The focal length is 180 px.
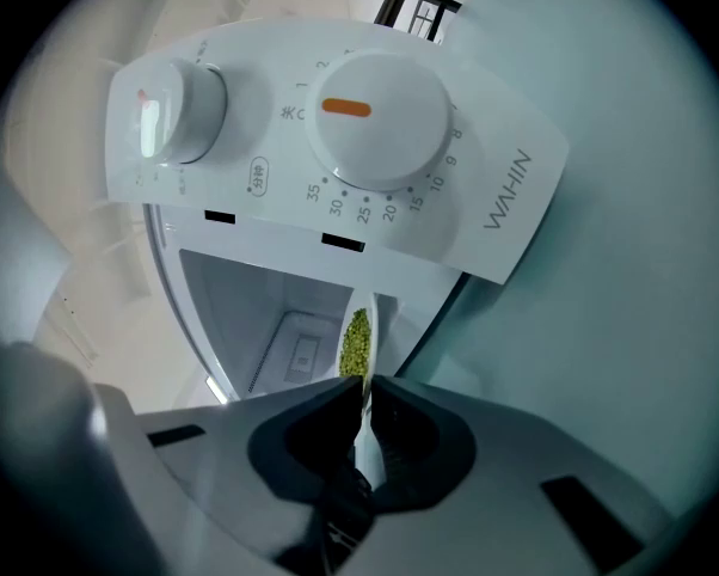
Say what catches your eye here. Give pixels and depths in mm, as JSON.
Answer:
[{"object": "timer dial", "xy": [381, 120], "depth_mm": 37}]

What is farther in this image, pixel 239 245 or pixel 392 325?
pixel 392 325

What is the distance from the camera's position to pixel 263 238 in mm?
99

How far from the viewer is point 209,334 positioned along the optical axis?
0.161m

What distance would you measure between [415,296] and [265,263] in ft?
0.335

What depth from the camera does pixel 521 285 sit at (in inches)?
3.25

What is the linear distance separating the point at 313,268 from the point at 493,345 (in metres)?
0.124

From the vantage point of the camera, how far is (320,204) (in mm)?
62

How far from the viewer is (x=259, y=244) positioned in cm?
10.2

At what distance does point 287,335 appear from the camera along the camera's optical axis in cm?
41.8

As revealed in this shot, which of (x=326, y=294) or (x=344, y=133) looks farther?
(x=326, y=294)

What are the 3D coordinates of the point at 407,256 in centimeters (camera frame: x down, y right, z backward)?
(-1.9, 2.9, -10.4)

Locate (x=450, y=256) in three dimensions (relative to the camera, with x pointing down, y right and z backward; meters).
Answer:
(-0.014, 0.039, -0.071)

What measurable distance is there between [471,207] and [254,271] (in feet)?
0.947

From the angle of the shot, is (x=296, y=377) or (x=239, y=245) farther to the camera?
(x=296, y=377)

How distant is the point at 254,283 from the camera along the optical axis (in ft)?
0.881

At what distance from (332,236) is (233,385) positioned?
27.8 centimetres

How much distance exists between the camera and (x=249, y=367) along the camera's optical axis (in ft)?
0.906
